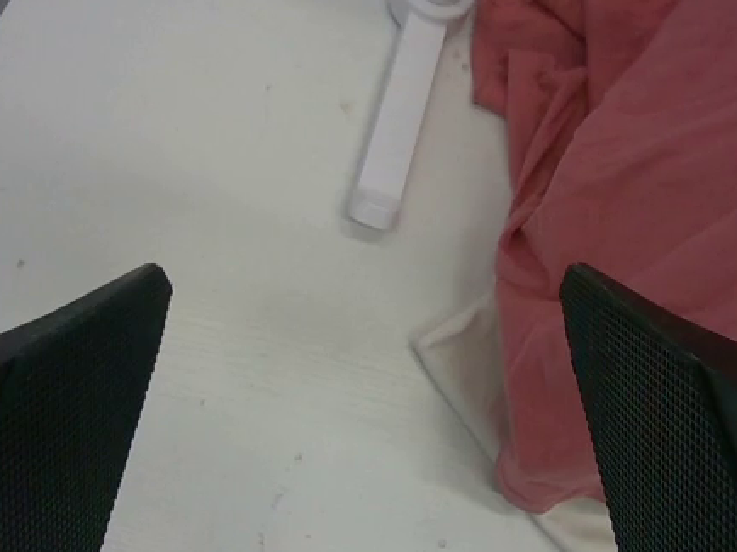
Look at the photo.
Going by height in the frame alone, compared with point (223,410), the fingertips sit higher.
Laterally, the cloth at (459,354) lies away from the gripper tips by 0.049 m right.
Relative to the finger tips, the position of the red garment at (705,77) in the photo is higher.
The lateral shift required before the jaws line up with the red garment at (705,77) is 0.150 m right.
